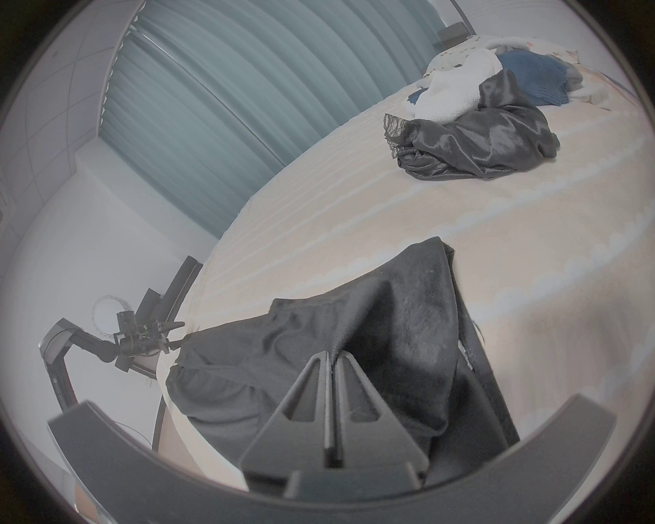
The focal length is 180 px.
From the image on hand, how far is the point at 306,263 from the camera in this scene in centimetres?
24.9

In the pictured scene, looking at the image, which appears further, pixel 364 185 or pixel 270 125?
pixel 270 125

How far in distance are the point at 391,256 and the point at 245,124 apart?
168.2cm

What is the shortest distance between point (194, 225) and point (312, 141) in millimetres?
1941

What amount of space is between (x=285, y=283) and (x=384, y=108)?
80.4 cm

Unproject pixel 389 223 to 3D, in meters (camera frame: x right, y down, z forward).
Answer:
(0.069, -0.043, 0.188)

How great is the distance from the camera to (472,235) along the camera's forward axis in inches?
4.67

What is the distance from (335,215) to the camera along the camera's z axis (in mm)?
275

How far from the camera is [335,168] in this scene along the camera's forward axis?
0.433m

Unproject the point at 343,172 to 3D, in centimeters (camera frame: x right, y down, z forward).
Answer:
(3.6, -20.2, 37.3)

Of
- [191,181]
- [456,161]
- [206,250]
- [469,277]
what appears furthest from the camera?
[206,250]

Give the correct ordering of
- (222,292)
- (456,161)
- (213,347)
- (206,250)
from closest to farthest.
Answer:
(456,161)
(213,347)
(222,292)
(206,250)

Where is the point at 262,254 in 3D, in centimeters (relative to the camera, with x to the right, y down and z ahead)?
(-15.1, -1.9, 39.7)

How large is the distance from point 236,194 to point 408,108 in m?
1.956

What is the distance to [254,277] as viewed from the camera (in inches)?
13.73

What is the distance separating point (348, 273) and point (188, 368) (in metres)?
0.375

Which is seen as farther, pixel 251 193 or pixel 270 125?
pixel 251 193

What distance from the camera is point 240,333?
0.730 feet

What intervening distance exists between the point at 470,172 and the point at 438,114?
94 mm

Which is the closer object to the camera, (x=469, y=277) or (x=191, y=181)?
(x=469, y=277)

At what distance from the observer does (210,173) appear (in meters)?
1.521

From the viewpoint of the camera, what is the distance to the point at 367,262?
177 mm

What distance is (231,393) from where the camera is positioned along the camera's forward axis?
0.169m
